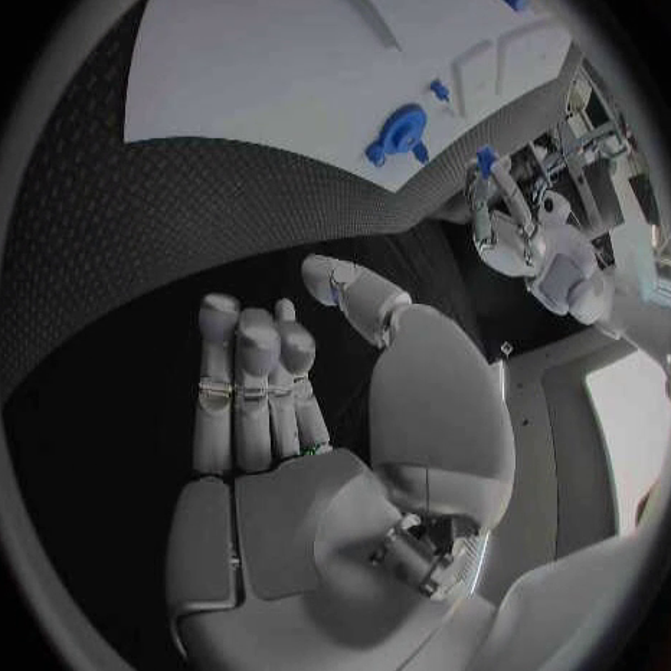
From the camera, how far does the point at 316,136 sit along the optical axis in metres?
0.141

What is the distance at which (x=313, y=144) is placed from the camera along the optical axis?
0.489ft

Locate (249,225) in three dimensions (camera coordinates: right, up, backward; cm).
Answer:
(-10.7, 11.1, -21.5)

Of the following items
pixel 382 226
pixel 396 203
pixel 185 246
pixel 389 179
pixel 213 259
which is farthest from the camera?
pixel 382 226

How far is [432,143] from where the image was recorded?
0.221m

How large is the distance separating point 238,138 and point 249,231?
0.127m

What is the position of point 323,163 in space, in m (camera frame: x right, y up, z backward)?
(-0.013, 0.156, -0.188)

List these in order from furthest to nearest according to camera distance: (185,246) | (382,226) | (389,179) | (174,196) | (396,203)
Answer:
(382,226) > (396,203) > (389,179) > (185,246) > (174,196)

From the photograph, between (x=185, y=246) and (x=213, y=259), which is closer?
(x=185, y=246)

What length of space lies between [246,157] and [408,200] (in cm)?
41.5

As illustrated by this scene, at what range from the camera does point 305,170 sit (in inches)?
7.29

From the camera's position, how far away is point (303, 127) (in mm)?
126

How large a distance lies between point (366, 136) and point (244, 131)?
0.132 m

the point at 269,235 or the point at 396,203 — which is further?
the point at 396,203

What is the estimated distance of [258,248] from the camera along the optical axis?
10.71 inches

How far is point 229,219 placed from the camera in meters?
0.183

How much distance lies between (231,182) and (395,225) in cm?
53.0

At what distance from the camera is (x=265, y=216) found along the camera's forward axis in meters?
0.219

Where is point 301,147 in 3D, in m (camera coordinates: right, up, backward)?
(-0.031, 0.139, -0.146)

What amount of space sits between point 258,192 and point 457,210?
150.1 cm

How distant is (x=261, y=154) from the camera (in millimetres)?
136

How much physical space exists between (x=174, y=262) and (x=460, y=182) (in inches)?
26.44

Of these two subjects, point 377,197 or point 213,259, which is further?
point 377,197
